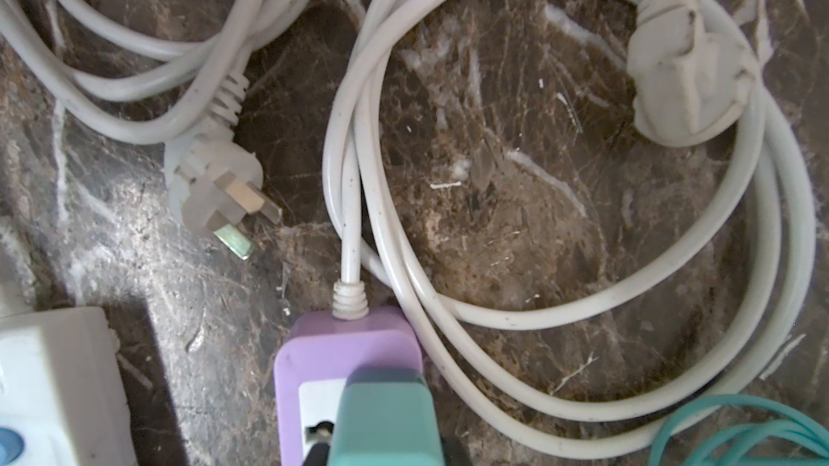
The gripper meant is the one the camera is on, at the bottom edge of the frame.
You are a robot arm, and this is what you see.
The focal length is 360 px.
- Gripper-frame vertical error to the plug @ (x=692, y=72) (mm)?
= up 84
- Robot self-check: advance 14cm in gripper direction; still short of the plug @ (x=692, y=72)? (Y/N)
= N
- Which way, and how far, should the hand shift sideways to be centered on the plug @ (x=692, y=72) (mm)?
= right 100
